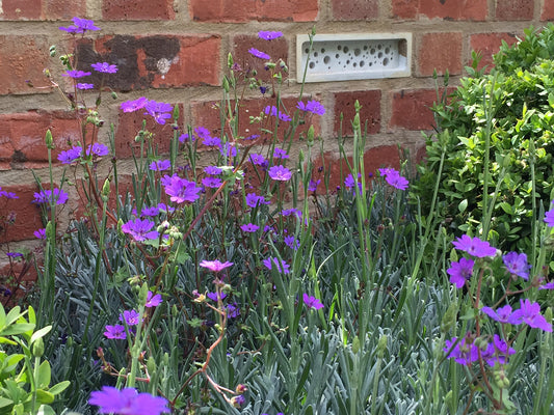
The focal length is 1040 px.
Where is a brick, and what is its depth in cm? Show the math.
Pixel: (154, 60)
Edge pixels: (79, 60), (218, 61)
Span in the image = sqrt((218 - 79)^2 + (61 - 60)^2) = 139 px
Physical span: about 19.3 cm
Depth = focal length * physical span / span in the image = 1040 * 19.3 / 139 = 144.4 cm
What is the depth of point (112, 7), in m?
1.394
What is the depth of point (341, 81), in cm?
161.9
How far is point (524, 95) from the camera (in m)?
1.381
